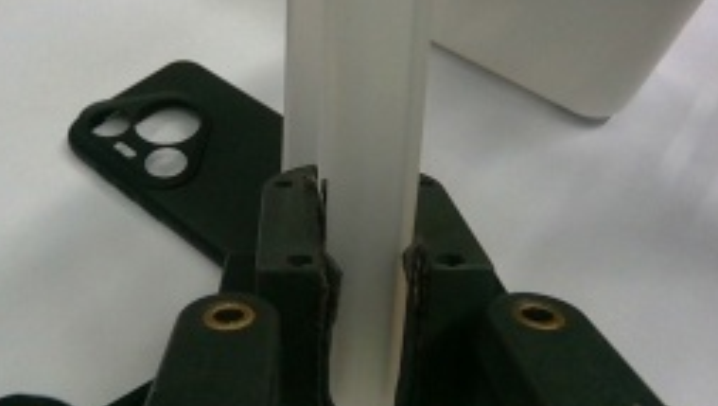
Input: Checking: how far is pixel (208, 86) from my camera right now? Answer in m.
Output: ~0.287 meters.
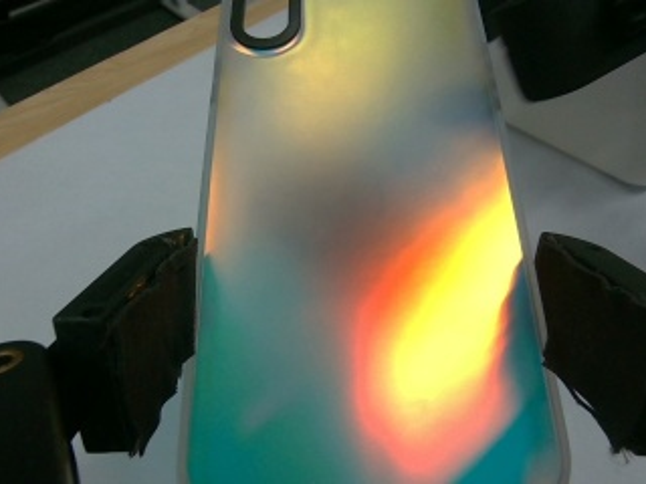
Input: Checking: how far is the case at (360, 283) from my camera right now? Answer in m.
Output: ~0.091 meters.
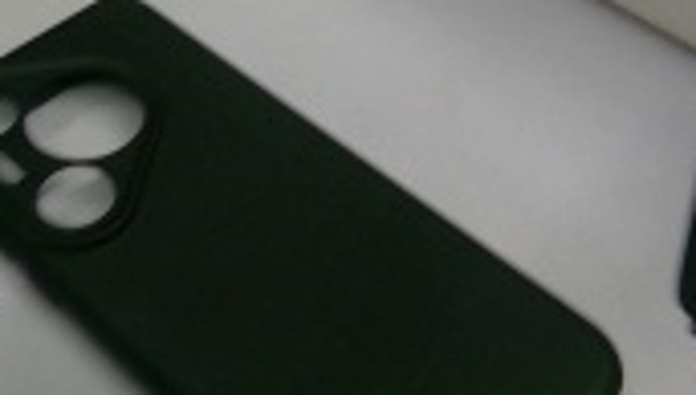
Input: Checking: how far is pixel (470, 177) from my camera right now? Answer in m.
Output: ~0.233 meters.
